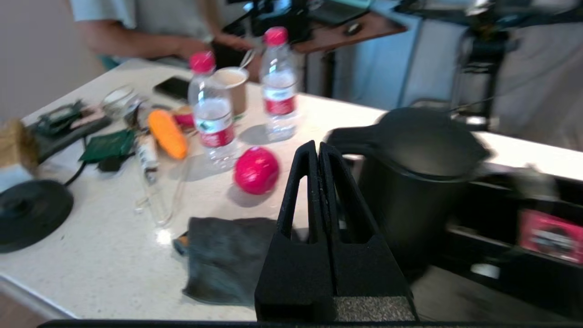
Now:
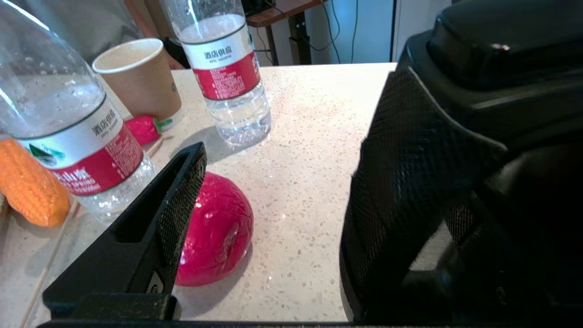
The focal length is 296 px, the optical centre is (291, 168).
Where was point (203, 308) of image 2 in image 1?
[251, 205]
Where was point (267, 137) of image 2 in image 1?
[291, 138]
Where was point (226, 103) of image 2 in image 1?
[276, 116]
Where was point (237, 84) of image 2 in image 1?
[284, 109]
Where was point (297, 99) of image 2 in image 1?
[313, 119]
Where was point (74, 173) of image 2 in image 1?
[211, 137]
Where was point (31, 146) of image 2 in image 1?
[201, 122]
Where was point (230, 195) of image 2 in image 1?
[273, 160]
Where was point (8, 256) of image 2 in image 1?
[158, 168]
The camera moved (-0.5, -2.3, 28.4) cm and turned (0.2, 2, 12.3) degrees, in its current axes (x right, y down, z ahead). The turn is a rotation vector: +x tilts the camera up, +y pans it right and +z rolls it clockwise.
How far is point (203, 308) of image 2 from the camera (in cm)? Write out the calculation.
Match in image 1: (251, 205)
Lens distortion: small
With the camera's turn undone = (251, 205) rotated by (-0.2, -2, -12.3) degrees = (249, 215)
Shift in y = 215 − 308 = -93 px
Pixels from centre = 215 − 168 = 47 px
Depth = (focal length × move down − pixels from centre × move ahead) / shift = (296 × (-2.3) − 47 × 28.4) / (-93) = (-680.8 − 1334.8) / (-93) = -2015.6 / (-93) = 21.7 cm
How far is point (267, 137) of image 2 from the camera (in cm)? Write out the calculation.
Match in image 1: (291, 138)
Lens distortion: small
With the camera's turn undone = (291, 138) rotated by (-0.2, -2, -12.3) degrees = (274, 141)
Shift in x = 274 − 267 = 7 px, too small to triangulate
Depth ≈ 34.2 cm
